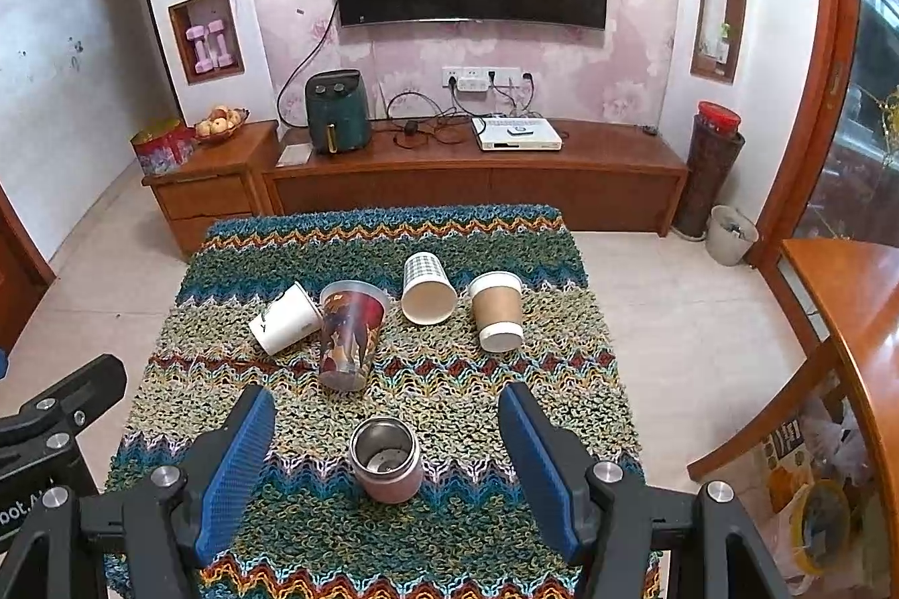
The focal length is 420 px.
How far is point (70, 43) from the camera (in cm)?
165.5
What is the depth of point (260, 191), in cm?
149.9
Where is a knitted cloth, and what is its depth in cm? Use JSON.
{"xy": [454, 564], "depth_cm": 33.5}
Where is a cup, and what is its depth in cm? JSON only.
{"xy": [495, 291], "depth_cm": 49.8}
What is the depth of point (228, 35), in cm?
140.8
